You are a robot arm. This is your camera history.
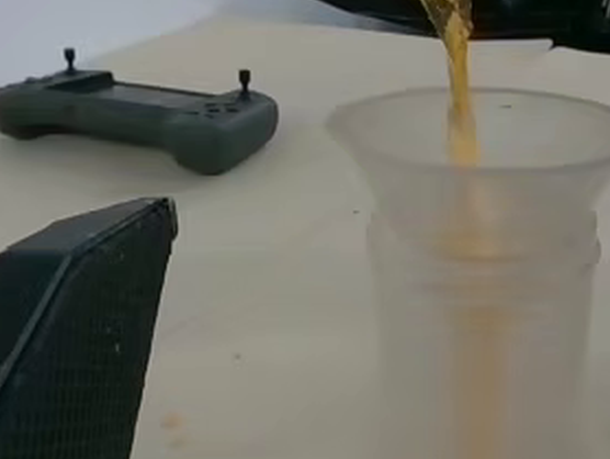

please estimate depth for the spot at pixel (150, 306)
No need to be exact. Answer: 10 centimeters
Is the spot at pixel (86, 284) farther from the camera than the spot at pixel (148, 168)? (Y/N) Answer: N
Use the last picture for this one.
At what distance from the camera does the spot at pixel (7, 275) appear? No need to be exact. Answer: 8 centimeters
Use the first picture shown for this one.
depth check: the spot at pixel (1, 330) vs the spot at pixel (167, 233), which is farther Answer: the spot at pixel (167, 233)
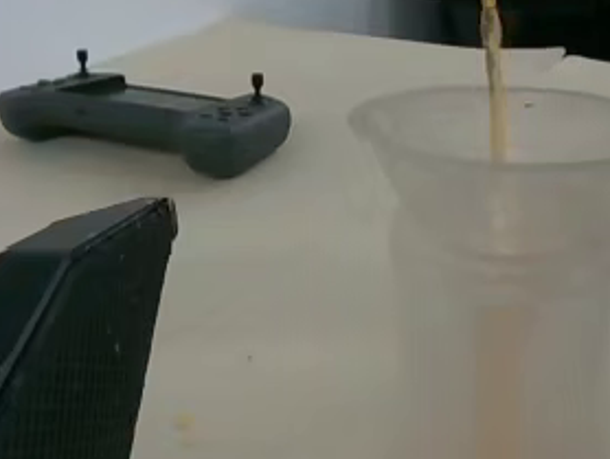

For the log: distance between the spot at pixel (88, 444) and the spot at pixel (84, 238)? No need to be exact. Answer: 2 centimeters
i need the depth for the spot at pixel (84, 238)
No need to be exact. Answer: 8 centimeters
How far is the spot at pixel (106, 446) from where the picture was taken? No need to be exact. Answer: 8 centimeters
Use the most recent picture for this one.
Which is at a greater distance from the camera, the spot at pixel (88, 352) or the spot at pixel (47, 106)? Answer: the spot at pixel (47, 106)
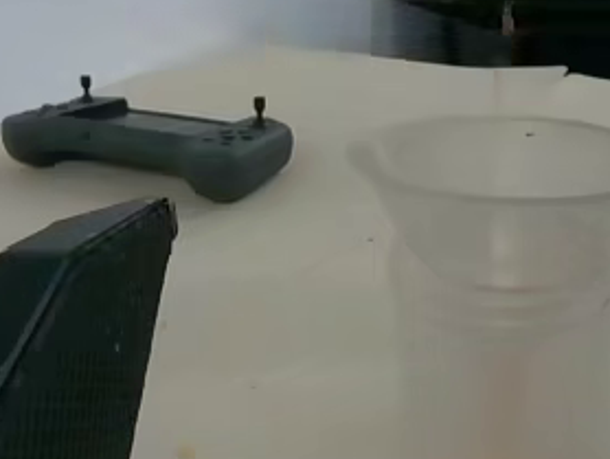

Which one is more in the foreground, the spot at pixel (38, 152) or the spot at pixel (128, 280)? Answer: the spot at pixel (128, 280)
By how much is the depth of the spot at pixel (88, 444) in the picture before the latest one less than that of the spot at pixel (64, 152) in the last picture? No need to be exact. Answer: 57 centimeters
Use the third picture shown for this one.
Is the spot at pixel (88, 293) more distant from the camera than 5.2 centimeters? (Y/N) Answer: Y
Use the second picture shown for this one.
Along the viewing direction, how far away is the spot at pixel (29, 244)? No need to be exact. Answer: 8 centimeters
